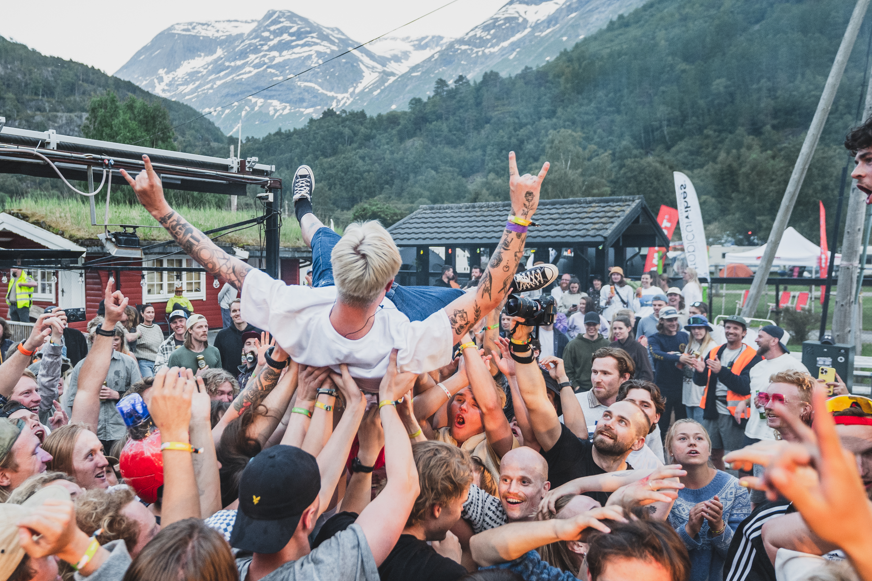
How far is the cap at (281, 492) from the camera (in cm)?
162.0
